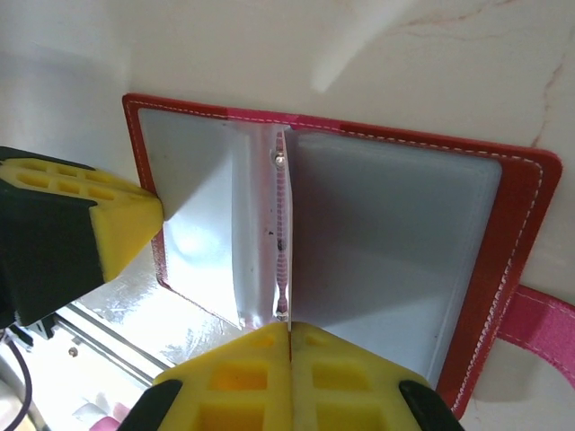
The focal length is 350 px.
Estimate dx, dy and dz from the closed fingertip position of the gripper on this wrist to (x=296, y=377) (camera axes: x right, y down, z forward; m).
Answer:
(0.001, -0.004, -0.030)

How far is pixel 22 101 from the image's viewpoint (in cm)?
19.8

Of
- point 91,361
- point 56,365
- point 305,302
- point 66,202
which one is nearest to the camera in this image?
point 66,202

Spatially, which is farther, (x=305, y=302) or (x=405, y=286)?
(x=305, y=302)

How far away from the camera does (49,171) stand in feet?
0.486

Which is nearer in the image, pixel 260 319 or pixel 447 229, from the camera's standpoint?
pixel 447 229

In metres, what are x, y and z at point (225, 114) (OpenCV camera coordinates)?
(-0.022, -0.037, 0.129)

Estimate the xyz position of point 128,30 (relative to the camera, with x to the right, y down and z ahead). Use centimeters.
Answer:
(-6.2, -7.3, 13.8)

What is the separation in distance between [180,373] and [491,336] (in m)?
0.097

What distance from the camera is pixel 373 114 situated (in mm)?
105

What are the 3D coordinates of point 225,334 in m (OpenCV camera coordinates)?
(-0.033, 0.066, 0.195)

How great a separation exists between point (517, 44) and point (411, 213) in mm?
50

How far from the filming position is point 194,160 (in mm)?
146

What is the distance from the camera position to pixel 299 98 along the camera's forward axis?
0.114 meters

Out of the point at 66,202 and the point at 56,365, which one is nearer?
the point at 66,202

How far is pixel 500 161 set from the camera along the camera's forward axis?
91mm

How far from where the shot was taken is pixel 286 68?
0.112m

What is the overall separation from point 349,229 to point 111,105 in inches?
4.82

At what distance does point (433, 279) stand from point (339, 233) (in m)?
0.034

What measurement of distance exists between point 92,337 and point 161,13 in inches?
10.83

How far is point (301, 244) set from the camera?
0.444 feet

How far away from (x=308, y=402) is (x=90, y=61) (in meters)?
0.167

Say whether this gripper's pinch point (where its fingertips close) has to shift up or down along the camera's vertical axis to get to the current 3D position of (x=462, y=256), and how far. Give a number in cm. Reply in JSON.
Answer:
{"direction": "up", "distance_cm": 2.2}

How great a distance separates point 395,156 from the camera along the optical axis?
0.104 meters

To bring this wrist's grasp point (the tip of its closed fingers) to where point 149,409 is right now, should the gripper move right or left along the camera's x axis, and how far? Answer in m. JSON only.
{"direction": "left", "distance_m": 0.023}

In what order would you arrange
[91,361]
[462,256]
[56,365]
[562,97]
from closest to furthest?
[562,97]
[462,256]
[91,361]
[56,365]

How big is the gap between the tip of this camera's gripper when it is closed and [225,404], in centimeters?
3.8
